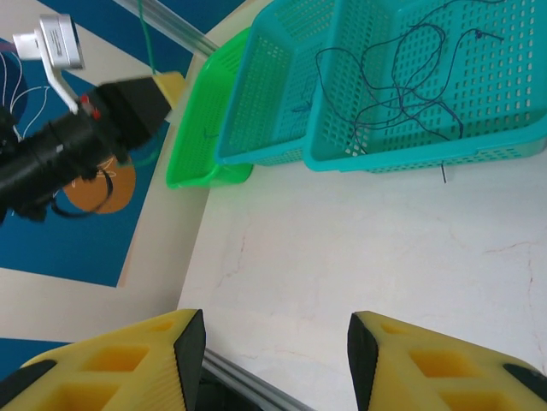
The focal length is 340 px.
Question: distance camera point <379, 38>
[mm] A rough figure will do. Spell it out.
Answer: Five hundred eight millimetres.

Question: Depth estimate for point <155, 394>, please. [mm] A rough figure will do. Spell it out.
Answer: Sixty millimetres.

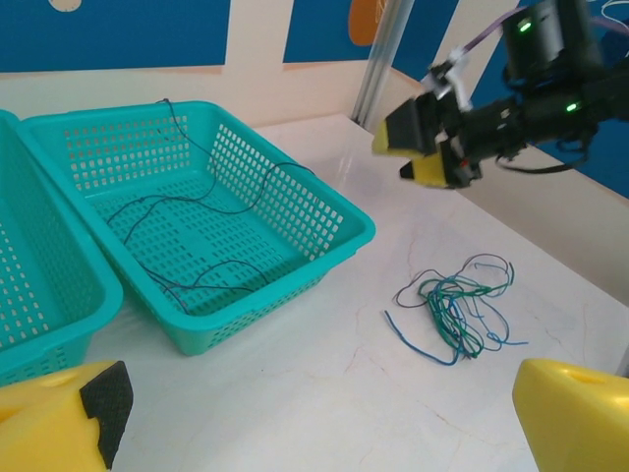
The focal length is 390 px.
Question: distance camera point <167, 235>
[mm] A rough figure will do. Spell it out.
Answer: Four hundred eighty-seven millimetres.

Question: Depth estimate for point <127, 17>, please. [mm] A rough figure will do. Spell it out.
Answer: Five hundred eight millimetres.

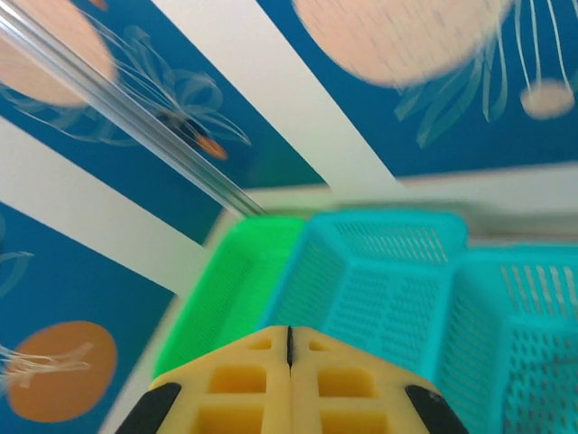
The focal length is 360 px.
Question: distance camera point <59, 314>
[mm] A rough figure will do. Spell it out.
Answer: Five hundred seventy-three millimetres.

Question: Depth estimate for point <213, 349>, please. [mm] A rough figure will do. Spell it out.
Answer: Seven hundred twenty-two millimetres.

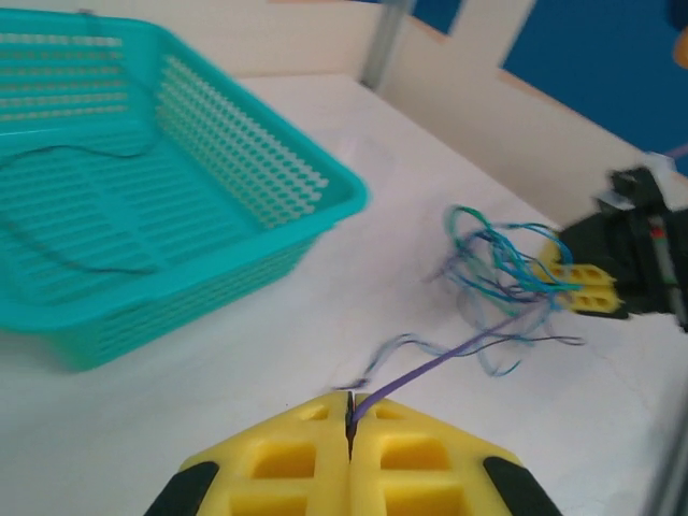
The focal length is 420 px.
Question: distance camera point <581, 237>
[mm] A rough figure will do. Spell it out.
Answer: Three hundred twelve millimetres.

Question: Depth estimate for point <89, 214>, please. [mm] A rough figure will do. Spell it out.
Answer: Three hundred sixty-four millimetres.

